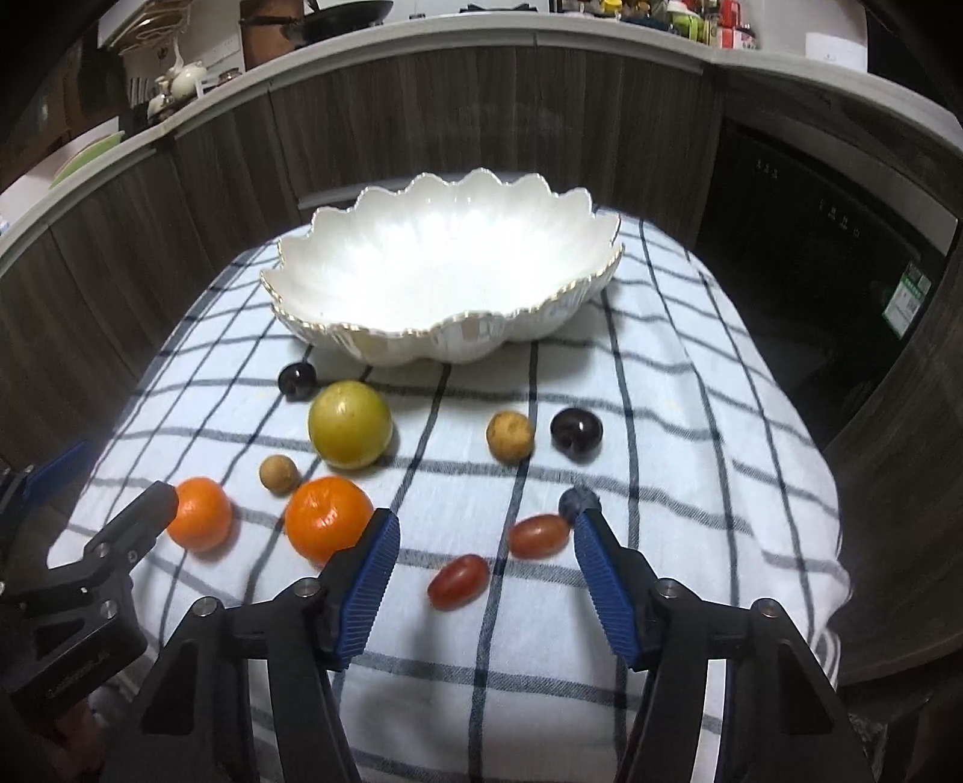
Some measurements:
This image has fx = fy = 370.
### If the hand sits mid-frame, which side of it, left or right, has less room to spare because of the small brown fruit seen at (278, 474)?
left

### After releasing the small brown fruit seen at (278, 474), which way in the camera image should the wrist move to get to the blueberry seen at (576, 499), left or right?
right

